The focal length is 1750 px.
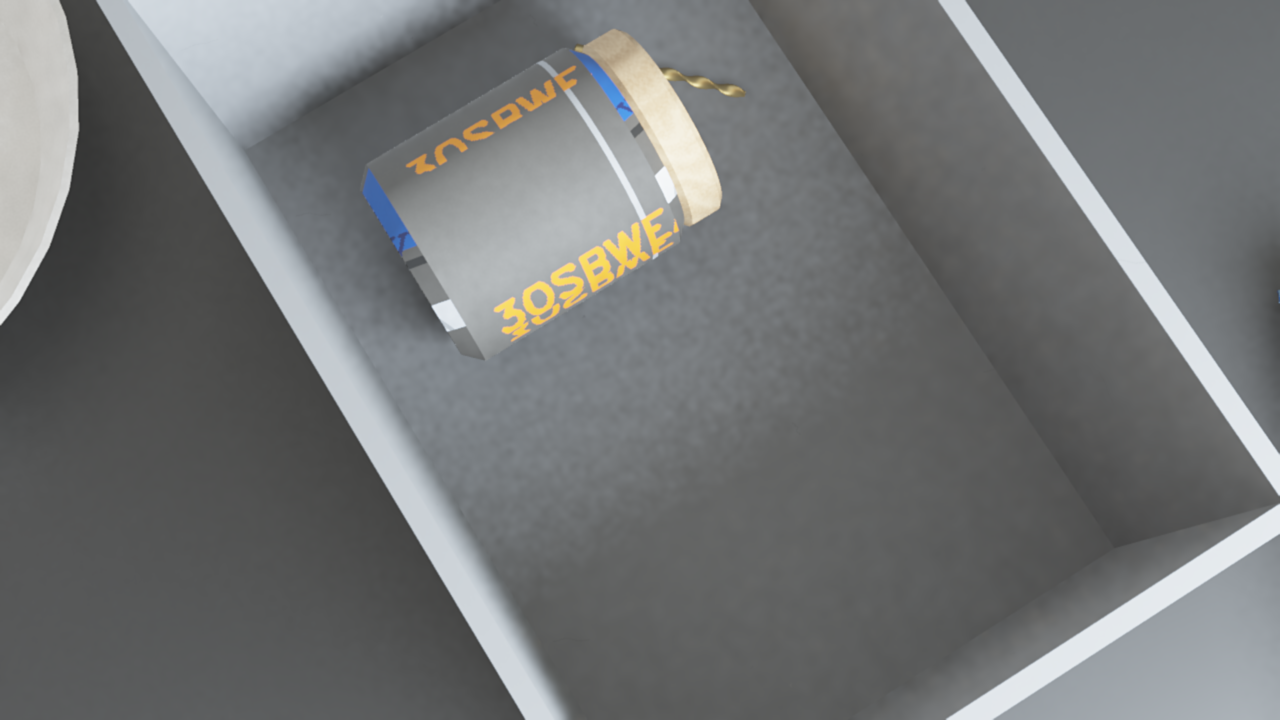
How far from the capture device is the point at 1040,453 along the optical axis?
0.621 meters

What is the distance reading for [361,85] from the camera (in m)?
0.647

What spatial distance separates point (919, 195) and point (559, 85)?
127mm

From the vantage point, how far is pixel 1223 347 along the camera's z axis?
24.81 inches

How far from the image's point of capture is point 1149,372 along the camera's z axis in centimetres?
48.7

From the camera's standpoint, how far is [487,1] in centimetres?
64.6

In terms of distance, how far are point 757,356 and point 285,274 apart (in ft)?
0.704

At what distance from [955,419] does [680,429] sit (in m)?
0.098

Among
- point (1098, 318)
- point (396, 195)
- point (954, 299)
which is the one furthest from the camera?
point (954, 299)

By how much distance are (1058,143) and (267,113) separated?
292 millimetres

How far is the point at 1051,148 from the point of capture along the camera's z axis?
46.7cm

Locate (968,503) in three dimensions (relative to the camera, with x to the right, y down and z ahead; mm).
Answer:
(116, 51, 618)

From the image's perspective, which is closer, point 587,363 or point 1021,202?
point 1021,202

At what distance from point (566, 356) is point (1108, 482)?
0.192 metres

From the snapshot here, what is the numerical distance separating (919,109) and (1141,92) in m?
0.147

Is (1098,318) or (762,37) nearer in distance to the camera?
(1098,318)

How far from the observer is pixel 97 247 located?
25.17 inches

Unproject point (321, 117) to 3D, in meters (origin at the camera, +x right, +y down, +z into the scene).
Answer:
(-0.117, -0.089, 0.644)

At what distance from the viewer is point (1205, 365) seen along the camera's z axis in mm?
457

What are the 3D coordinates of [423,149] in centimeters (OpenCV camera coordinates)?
(-7.1, -6.9, 57.1)

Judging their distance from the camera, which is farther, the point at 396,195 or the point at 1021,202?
the point at 396,195

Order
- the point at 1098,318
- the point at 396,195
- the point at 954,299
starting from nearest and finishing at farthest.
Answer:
the point at 1098,318, the point at 396,195, the point at 954,299

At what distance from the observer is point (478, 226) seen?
0.558 metres
